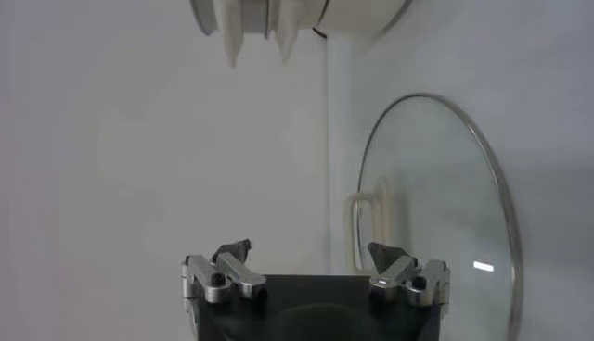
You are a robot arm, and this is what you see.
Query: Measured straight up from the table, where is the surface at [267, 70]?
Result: 118 millimeters
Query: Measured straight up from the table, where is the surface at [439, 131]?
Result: 0 millimeters
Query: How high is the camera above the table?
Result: 179 millimeters
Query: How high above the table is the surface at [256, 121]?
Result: 147 millimeters
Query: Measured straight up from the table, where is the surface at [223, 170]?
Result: 219 millimeters
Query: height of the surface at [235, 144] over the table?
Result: 192 millimeters
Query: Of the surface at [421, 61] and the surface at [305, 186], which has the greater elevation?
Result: The surface at [305, 186]
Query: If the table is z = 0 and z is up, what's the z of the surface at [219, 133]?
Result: 225 millimeters
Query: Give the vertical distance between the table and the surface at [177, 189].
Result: 315 millimeters
